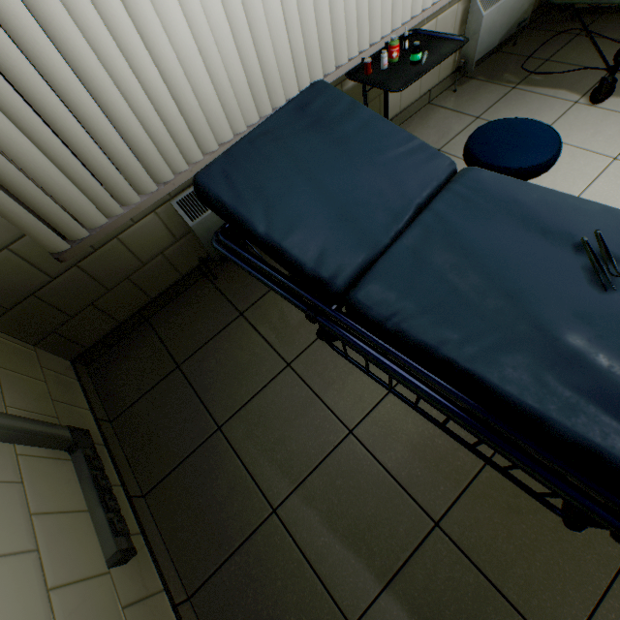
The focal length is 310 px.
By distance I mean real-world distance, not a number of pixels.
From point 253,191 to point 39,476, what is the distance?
1346 mm

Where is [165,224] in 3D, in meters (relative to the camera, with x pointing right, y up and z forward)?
(-0.87, 0.52, 1.86)

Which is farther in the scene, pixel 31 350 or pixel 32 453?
pixel 31 350

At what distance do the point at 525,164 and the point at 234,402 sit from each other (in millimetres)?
1881

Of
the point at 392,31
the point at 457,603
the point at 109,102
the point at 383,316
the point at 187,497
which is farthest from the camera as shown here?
the point at 392,31

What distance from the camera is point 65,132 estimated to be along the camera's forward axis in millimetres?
1265

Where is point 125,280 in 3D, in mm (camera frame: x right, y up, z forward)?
(-1134, 182, 1904)

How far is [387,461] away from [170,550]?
3.57 ft

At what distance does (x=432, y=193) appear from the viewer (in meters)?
1.14

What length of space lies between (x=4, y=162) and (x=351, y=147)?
4.35 feet

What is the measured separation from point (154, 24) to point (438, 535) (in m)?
2.36

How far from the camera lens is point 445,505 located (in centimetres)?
132

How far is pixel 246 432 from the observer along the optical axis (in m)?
1.64

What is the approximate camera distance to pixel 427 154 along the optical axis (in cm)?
118

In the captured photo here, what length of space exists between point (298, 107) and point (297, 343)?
3.87 ft

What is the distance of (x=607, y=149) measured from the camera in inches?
83.7

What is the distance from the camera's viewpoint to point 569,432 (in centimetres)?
68

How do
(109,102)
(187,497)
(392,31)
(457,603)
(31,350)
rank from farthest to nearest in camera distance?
(392,31), (31,350), (187,497), (109,102), (457,603)

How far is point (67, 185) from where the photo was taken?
53.4 inches

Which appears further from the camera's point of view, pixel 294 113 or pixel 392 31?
pixel 392 31

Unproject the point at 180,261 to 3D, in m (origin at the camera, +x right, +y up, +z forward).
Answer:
(-0.87, 0.33, 2.08)

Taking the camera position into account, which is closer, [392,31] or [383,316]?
[383,316]

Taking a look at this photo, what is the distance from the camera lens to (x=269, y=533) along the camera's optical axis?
139cm
